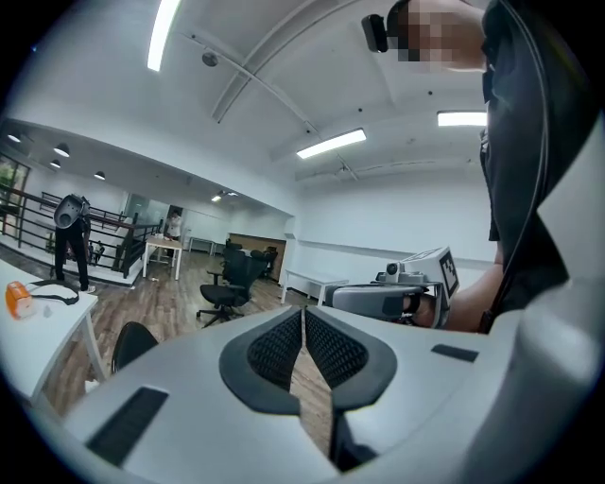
farthest of the surface at [218, 231] and the surface at [357, 165] ... surface at [218, 231]
which farther the surface at [376, 250] vs the surface at [344, 238] ... surface at [344, 238]
estimated 3D distance, the surface at [376, 250] to the surface at [218, 231] (feet) ... 20.1
the surface at [195, 278] depth estimate (feet) ... 9.4
depth of the surface at [383, 205] (feet) ... 9.1
sensor-to-surface at [234, 181] distance (feet) ... 8.7
point-to-point distance the surface at [234, 181]–the surface at [344, 238] (feet) ... 8.9
dist the surface at [195, 278] to the surface at [383, 205] (feet) ... 15.1
